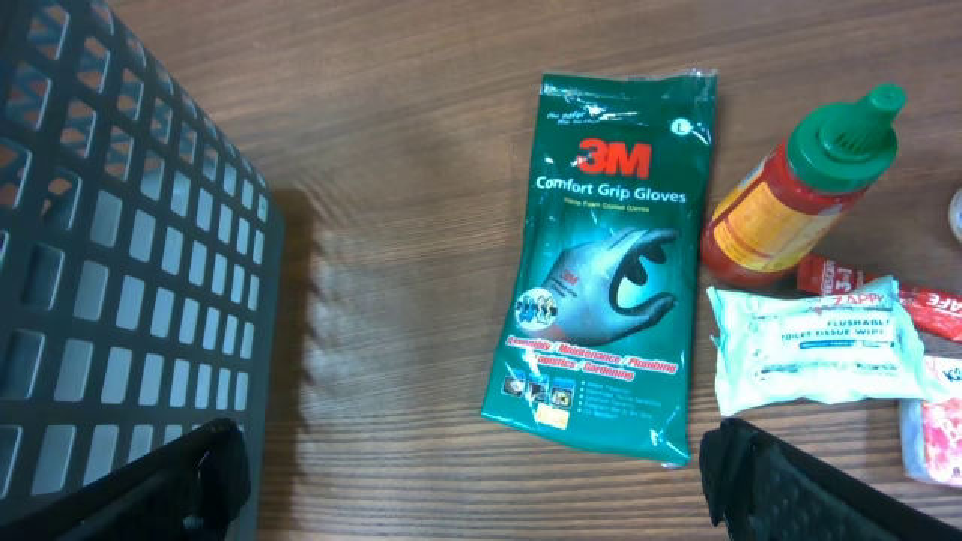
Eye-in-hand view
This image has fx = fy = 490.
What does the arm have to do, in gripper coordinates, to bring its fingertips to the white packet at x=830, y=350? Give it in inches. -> 8.4 right, 4.0 down, 6.9 forward
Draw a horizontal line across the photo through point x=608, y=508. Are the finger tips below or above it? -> above
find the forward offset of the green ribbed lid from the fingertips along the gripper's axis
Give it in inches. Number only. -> 5.6
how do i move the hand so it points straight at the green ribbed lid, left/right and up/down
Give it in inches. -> 6.2 right, 1.2 up
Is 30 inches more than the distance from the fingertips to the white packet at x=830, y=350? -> yes
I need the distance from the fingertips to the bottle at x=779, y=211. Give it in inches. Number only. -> 9.1
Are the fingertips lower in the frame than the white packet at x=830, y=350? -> yes
